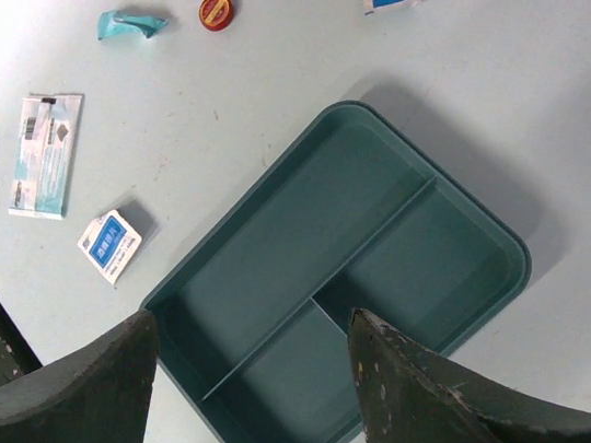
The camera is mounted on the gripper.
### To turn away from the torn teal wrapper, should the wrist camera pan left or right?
right

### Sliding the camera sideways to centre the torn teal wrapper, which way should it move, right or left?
left

